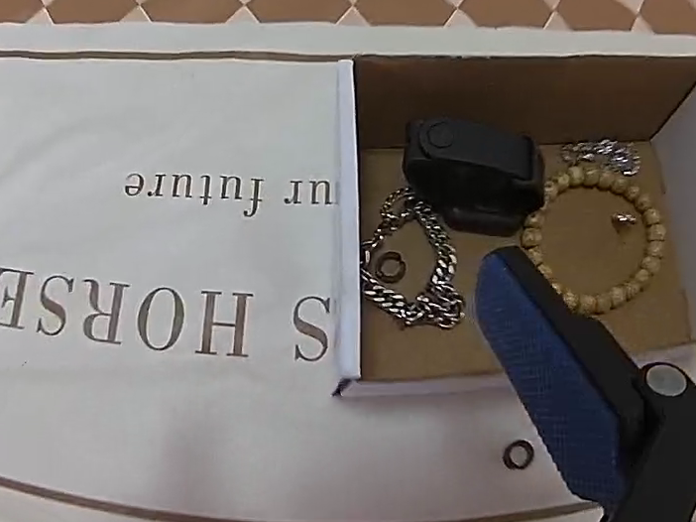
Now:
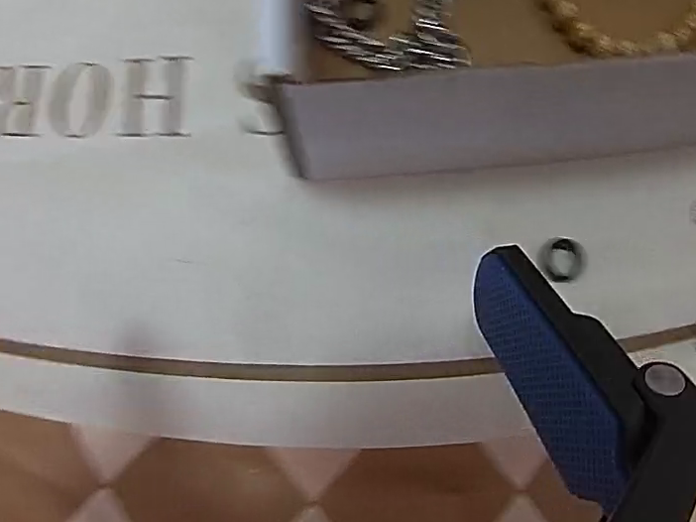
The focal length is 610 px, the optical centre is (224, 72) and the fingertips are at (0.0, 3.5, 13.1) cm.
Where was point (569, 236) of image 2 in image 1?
[526, 438]
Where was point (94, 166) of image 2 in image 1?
[172, 375]
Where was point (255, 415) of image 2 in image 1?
out of view
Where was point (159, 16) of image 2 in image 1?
[225, 255]
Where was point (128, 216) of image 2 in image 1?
[200, 415]
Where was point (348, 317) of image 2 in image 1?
[366, 490]
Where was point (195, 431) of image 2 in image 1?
out of view
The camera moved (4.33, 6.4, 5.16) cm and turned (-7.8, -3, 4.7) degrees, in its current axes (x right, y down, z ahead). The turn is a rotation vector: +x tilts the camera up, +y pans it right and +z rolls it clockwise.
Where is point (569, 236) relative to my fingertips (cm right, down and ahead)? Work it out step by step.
Same point in image 1: (526, 438)
Lens distortion: too large to triangulate
Depth: about 15.6 cm
Right of the camera: about 10.3 cm
Down from the camera: about 4.9 cm
From the fingertips = (right, down, depth) - fingertips = (10.3, 4.9, 15.6) - (0.0, 3.5, 13.1) = (10.3, 1.4, 2.5) cm
Is that point where the fingertips would close? no
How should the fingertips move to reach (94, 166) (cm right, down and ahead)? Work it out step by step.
Same point in image 1: (172, 375)
Lens distortion: large, but it has little effect on this depth
With the camera's turn undone = (172, 375) rotated by (7.8, 3, -4.7) degrees = (226, 279)
Disparity in x = 226 - 94 = 132 px
Pixels from centre = 226 - 224 = 2 px
Depth = (focal length * move right - pixels from centre * move ahead) / disparity = (610 * 4.33 - 2 * 5.16) / 132 = (2641.3 - 10.32) / 132 = 2630.98 / 132 = 19.9 cm
Right of the camera = (x - centre x) * depth / focal length = (94 - 224) * 19.9 / 610 = -4.2 cm
Down from the camera = (y - centre y) * depth / focal length = (166 - 72) * 19.9 / 610 = 3.1 cm
From the fingertips = (right, down, depth) - fingertips = (-4.2, 3.1, 19.9) - (0.0, 3.5, 13.1) = (-4.2, -0.4, 6.8) cm
Is that point where the fingertips would close? no
